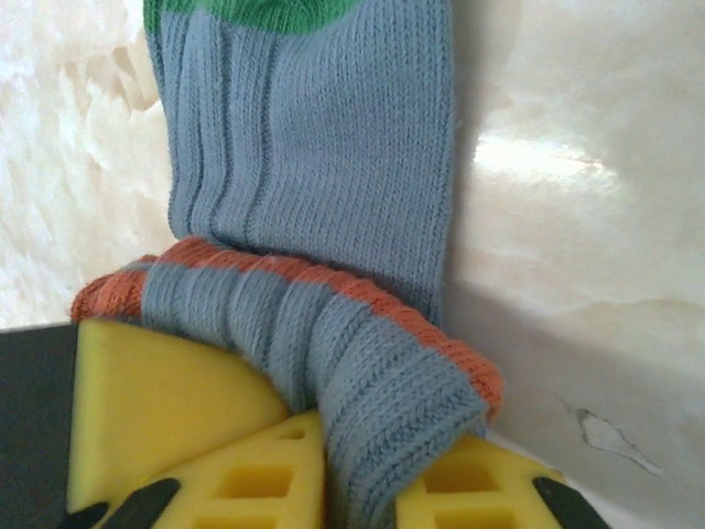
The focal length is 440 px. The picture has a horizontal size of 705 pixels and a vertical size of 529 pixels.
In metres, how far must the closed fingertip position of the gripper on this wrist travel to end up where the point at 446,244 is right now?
0.045

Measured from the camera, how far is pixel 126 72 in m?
0.146

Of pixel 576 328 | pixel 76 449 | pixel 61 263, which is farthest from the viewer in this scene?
pixel 61 263

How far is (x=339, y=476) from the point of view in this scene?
0.232ft

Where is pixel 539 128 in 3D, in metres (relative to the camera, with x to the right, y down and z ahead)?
(0.034, -0.026, 0.079)

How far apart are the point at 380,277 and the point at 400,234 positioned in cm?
1.1

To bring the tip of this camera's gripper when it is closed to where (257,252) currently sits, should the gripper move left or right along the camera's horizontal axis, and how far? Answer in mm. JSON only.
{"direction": "left", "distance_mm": 26}

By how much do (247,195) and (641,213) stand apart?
0.087 m

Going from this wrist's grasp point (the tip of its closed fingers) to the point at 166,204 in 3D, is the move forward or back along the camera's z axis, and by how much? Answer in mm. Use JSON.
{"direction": "forward", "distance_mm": 56}

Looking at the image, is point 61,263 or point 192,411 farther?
point 61,263

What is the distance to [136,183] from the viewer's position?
0.158m

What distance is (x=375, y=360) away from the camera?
0.242 feet

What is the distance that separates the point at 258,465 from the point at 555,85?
0.082 meters

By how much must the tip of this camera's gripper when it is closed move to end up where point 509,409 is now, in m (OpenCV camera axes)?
(0.034, -0.004, 0.002)

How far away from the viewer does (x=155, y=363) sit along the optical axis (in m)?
0.078

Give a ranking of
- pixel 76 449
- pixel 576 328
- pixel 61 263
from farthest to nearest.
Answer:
pixel 61 263, pixel 576 328, pixel 76 449

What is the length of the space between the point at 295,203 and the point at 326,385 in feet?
0.153

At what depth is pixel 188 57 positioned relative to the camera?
0.119m

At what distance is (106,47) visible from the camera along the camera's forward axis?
0.490 ft

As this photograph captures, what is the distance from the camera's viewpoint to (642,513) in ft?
0.275

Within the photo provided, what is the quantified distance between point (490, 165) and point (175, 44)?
0.319ft

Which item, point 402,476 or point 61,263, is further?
point 61,263

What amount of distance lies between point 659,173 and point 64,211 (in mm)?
221

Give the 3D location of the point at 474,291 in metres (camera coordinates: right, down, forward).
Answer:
(0.026, 0.005, 0.093)

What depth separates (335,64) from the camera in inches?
3.71

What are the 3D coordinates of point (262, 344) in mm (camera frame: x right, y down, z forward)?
(-18, 15, 86)

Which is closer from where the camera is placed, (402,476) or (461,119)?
(402,476)
